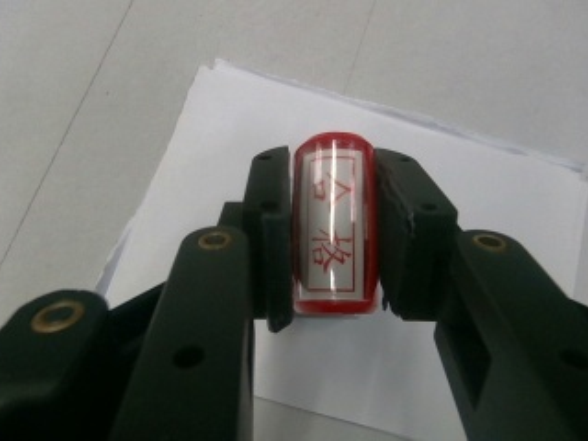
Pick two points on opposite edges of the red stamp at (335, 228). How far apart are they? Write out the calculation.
True size ~ 4.7 cm
Endpoints: (335, 133), (335, 313)
Size in the image = 313 - 133 = 180 px
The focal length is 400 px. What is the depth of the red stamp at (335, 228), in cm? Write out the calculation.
Depth = focal length * true size / size in the image = 400 * 4.7 / 180 = 10.4 cm
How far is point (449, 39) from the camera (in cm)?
15.8
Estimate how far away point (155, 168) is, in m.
0.140
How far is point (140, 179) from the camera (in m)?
0.139
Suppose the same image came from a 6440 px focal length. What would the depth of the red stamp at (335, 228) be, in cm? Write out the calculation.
Depth = focal length * true size / size in the image = 6440 * 4.7 / 180 = 168.2 cm
